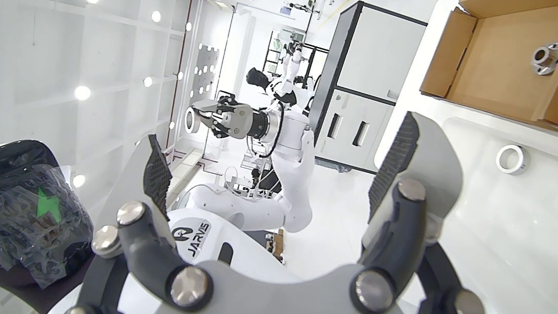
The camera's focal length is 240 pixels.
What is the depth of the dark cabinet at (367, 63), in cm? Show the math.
True size ≈ 76.6 cm
Edge pixels: (335, 164), (386, 9)
Apparent size = sqrt((386 - 335)^2 + (164 - 9)^2) = 163 px
Depth = focal length * true size / apparent size = 240 * 76.6 / 163 = 112.8 cm
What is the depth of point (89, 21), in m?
3.347
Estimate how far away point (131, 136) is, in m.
4.844
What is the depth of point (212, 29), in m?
6.232
